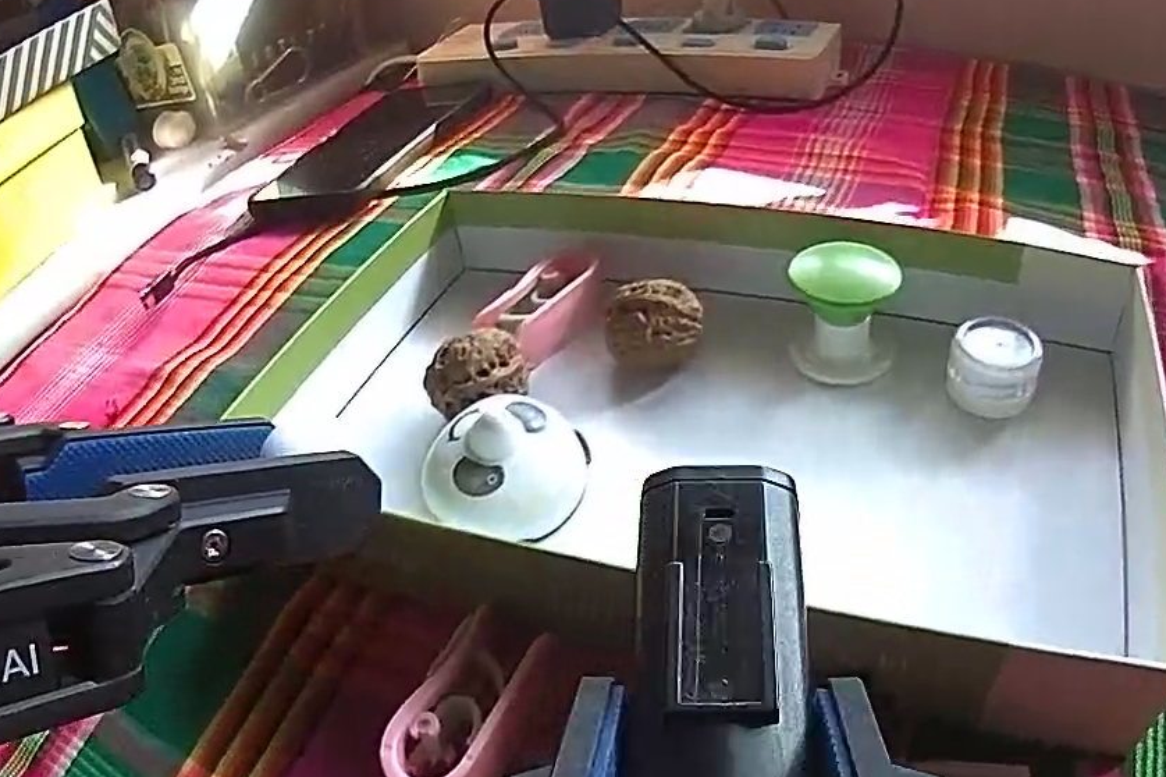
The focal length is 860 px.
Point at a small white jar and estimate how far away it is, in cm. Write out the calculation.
Location: (991, 357)
Edges: (947, 357), (1037, 378)
Size in the image = √((1037 − 947)² + (378 − 357)²) = 92 px
Real size ≈ 2.7 cm
Distance = focal length × real size / size in the image = 860 × 2.7 / 92 = 25.2 cm
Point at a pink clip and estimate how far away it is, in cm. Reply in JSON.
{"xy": [473, 715], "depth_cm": 17.3}
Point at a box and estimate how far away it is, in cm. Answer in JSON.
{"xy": [998, 577], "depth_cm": 20.3}
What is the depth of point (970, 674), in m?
0.158
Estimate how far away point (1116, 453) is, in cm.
22.8
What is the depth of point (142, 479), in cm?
11.1
